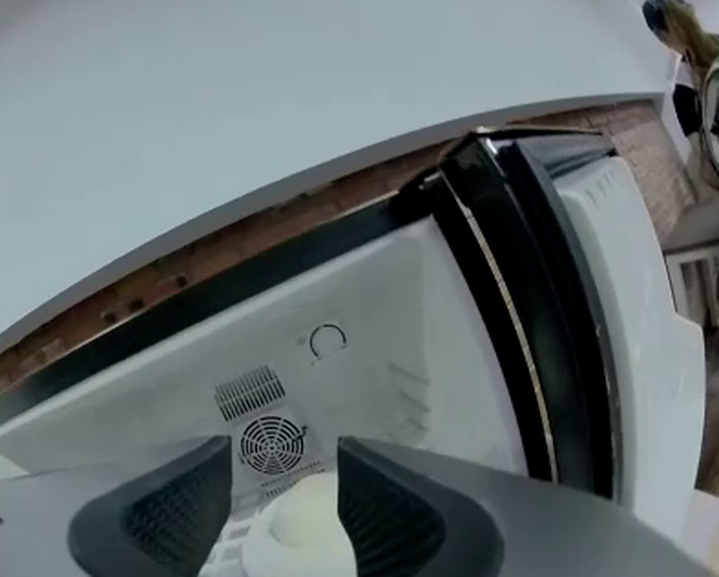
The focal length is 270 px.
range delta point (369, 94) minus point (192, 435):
24.7 cm.
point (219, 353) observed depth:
30.7 cm.
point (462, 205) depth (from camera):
14.9 cm.
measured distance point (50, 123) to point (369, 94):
73.1 cm.
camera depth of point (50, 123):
32.1 cm.
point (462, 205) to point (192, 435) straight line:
38.0 cm.
